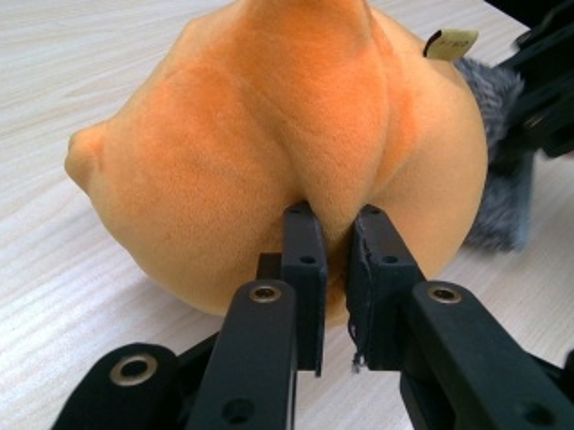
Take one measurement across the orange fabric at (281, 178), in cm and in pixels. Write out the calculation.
Physical span ≈ 12.2 cm
Edge pixels: (167, 289), (422, 43)
Span in the image = √((422 - 167)² + (289 - 43)²) = 354 px
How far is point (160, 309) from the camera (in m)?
0.172
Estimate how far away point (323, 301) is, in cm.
8.1
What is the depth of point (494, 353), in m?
0.056
